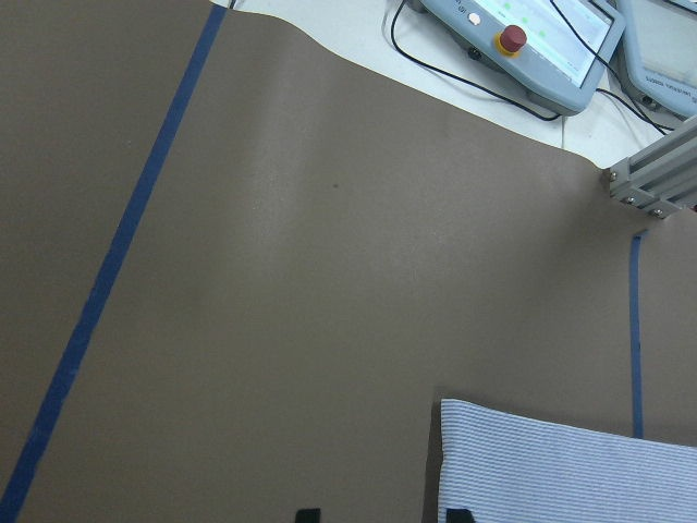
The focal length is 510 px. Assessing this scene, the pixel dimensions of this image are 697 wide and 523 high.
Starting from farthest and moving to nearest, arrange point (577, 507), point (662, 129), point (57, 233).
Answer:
point (662, 129)
point (577, 507)
point (57, 233)

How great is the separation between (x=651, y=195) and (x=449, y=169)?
191 mm

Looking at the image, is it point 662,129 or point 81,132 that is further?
point 662,129

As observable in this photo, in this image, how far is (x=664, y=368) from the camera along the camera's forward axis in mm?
420

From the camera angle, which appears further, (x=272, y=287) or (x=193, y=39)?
(x=193, y=39)

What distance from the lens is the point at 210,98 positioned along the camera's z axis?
1.168ft

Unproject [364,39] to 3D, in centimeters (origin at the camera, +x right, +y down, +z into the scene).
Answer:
(1.7, -25.1, 56.6)

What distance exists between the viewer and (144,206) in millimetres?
316

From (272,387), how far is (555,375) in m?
0.215

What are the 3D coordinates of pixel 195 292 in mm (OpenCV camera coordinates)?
(-94, 17, 310)

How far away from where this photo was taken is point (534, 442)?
350mm

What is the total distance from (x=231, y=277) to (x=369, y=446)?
13.7 cm

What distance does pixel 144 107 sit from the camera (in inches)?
13.28

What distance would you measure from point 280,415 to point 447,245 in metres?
0.176

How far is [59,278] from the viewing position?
0.939ft

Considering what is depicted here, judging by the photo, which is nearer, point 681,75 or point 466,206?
point 466,206

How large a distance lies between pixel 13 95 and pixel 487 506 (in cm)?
39.4

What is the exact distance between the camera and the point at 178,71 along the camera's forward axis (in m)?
0.354

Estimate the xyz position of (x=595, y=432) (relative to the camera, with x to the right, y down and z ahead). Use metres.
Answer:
(0.181, 0.123, 0.372)

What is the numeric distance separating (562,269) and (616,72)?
43.0 cm

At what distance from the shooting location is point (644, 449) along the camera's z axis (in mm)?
382

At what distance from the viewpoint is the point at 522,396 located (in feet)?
1.202

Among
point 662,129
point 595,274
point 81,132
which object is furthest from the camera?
point 662,129
